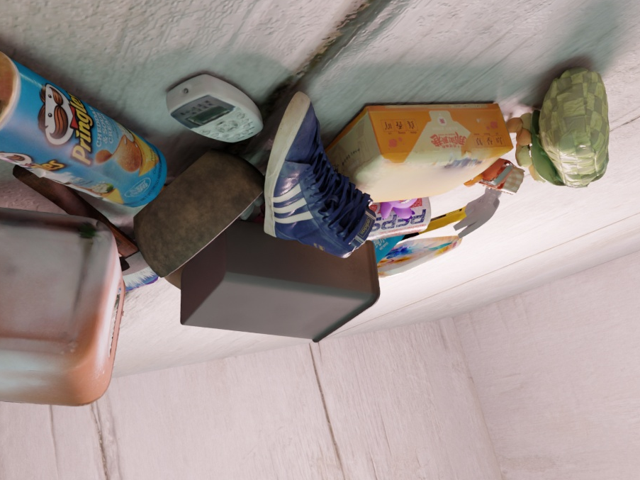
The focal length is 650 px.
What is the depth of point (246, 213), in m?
0.828
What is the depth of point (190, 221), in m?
0.689
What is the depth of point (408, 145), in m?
0.767
